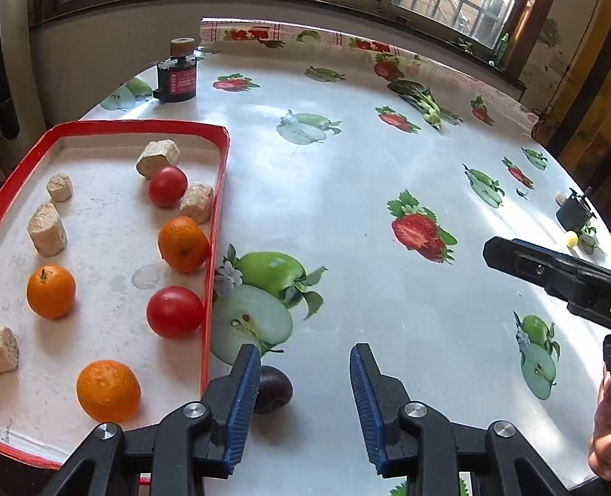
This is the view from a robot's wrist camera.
### Is the camera closer to the spot at pixel column 332, row 391 than to the spot at pixel column 525, row 349?
1) No
2) Yes
2

### Let me know the depth of the spot at pixel column 556, row 333.
1) 0.241 m
2) 0.132 m
1

### In terms of distance from the camera, does the spot at pixel column 307, row 398 exceed the spot at pixel column 455, row 100?
1) No
2) Yes
1

### how far past the spot at pixel column 338, row 461 is the spot at pixel column 557, row 211, depth-wise
1) 0.607 m
2) 0.290 m
2

